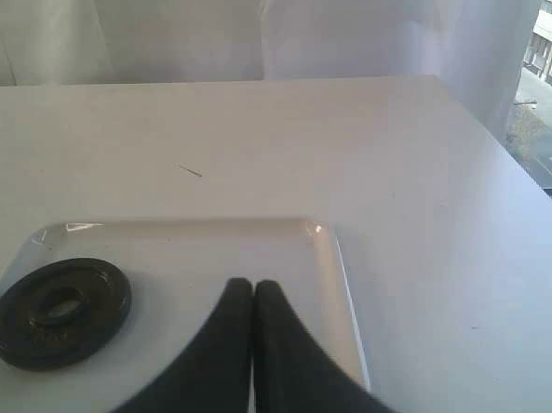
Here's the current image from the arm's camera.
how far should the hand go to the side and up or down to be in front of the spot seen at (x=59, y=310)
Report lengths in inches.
Left: 5.3in and down: 4.9in
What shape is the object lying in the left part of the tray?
A round disc
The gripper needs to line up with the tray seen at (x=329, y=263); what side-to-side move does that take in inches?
Right: 2.4in
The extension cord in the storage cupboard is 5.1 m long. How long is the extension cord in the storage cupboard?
5.1 m
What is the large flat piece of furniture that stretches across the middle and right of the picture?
It is a table.
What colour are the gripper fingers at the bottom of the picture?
The gripper fingers are black.
